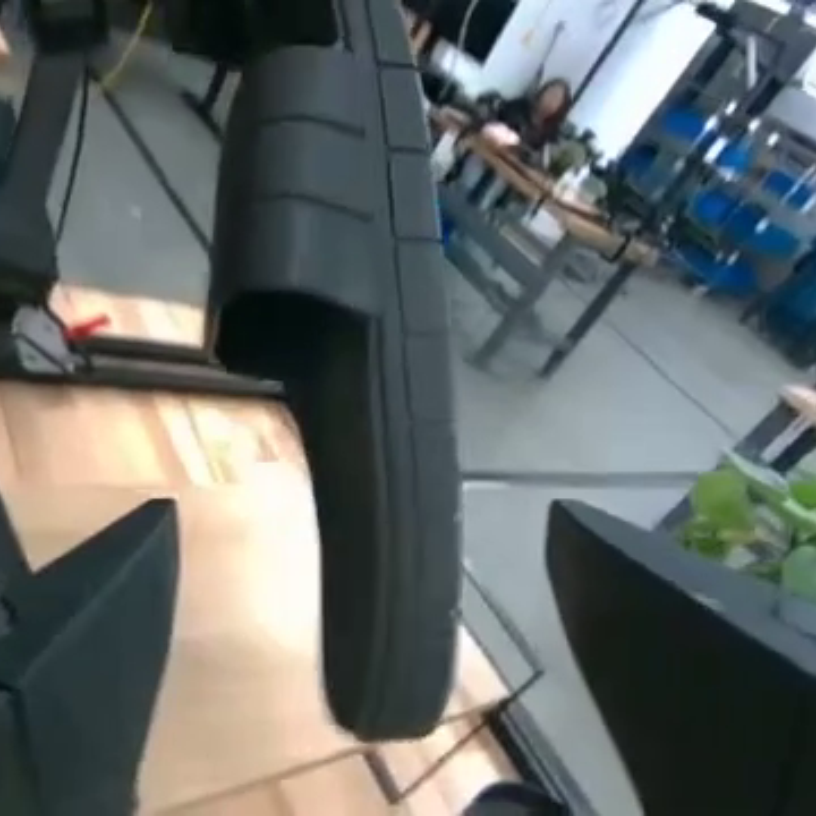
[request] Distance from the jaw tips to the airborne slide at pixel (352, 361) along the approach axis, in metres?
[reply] Close to 0.108 m.
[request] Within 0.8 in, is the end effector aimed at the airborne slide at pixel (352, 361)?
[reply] yes
